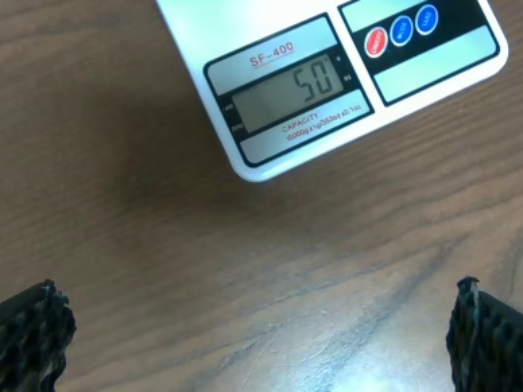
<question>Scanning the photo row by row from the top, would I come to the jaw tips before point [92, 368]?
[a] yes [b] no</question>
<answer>[a]</answer>
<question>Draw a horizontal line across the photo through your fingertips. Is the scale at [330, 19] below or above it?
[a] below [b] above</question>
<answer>[b]</answer>
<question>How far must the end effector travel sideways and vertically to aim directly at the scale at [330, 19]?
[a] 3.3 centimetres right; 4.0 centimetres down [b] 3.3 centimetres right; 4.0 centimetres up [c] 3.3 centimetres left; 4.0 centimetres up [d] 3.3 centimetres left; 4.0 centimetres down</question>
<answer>[b]</answer>
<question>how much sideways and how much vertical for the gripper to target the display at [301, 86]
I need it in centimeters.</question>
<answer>1.8 centimetres right; 1.1 centimetres up</answer>
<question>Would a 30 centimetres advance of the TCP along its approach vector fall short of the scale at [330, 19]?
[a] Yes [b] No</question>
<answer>[b]</answer>
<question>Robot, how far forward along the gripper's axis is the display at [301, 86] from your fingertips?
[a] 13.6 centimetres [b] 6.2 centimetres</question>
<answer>[a]</answer>
